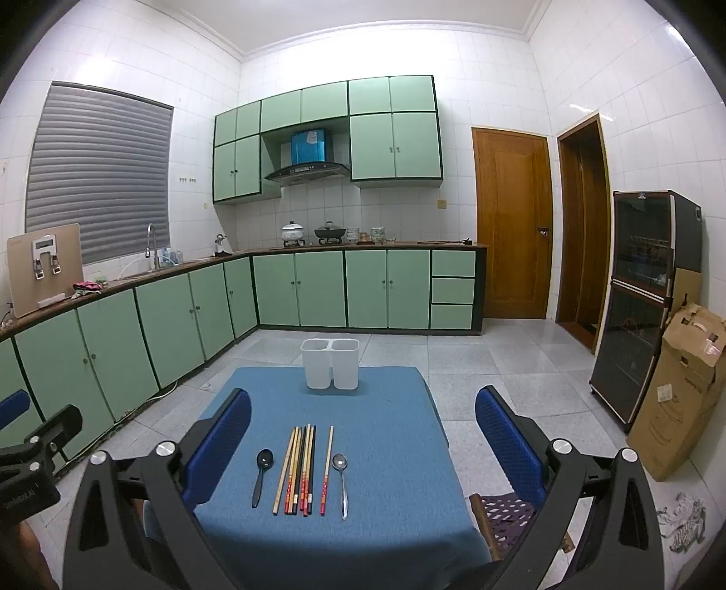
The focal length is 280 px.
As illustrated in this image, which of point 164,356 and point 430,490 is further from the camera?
point 164,356

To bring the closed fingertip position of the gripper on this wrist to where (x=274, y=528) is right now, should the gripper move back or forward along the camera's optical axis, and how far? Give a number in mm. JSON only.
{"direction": "forward", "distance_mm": 192}

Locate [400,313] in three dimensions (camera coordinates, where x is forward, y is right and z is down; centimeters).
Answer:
(242.1, 32.8, 4.0)

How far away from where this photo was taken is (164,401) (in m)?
1.393

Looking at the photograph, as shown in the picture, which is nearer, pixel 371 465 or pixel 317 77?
pixel 371 465

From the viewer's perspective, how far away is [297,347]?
7.470 ft

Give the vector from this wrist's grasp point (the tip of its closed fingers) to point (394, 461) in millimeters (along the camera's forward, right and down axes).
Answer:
(349, 58, 257)

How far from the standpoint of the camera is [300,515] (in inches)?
13.85

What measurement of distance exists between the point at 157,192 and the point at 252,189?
98.1 centimetres

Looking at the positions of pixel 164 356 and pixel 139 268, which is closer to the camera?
pixel 164 356

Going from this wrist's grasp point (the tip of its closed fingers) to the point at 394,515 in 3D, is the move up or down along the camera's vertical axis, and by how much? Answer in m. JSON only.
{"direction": "down", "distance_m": 0.295}

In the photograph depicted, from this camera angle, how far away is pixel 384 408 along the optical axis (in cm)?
65.2

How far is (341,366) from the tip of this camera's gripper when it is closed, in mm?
599

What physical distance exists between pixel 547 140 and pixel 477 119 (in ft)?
2.764

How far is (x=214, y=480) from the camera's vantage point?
0.069m

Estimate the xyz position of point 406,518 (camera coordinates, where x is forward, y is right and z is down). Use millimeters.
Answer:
(348, 69, 333)

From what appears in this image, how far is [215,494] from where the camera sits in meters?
0.369

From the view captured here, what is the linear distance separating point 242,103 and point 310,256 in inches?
93.80

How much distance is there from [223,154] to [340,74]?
1.580m

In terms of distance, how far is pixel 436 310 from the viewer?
235.4 cm

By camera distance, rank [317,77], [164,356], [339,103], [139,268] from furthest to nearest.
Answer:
1. [317,77]
2. [339,103]
3. [139,268]
4. [164,356]

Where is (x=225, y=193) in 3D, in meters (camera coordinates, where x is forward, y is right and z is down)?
(2.504, -1.452, -1.217)

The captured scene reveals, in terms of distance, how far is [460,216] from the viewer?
258.8 cm

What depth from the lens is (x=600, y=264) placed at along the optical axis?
7.166 ft

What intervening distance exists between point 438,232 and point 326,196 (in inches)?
47.98

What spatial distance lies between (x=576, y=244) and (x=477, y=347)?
168.4 centimetres

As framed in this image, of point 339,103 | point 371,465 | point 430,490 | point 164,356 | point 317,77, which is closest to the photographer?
point 430,490
